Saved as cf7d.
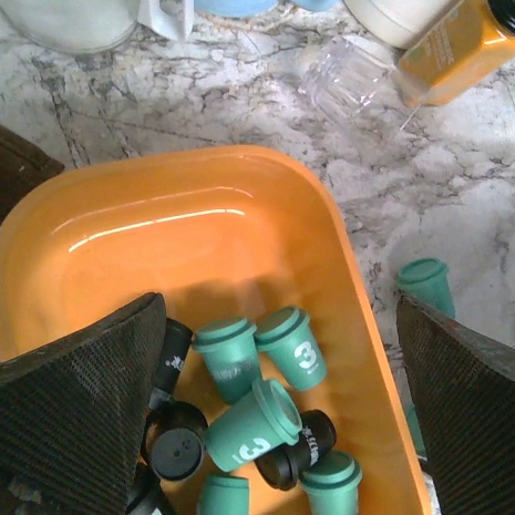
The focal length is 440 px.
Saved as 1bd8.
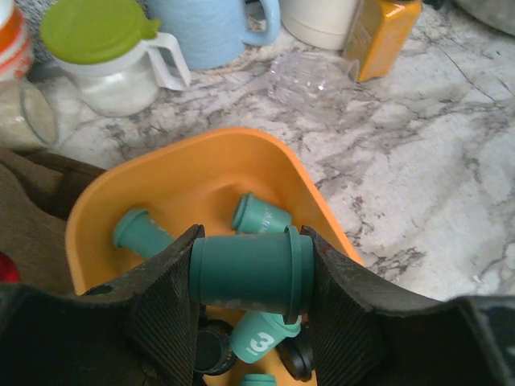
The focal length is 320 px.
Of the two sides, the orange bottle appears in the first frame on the right.
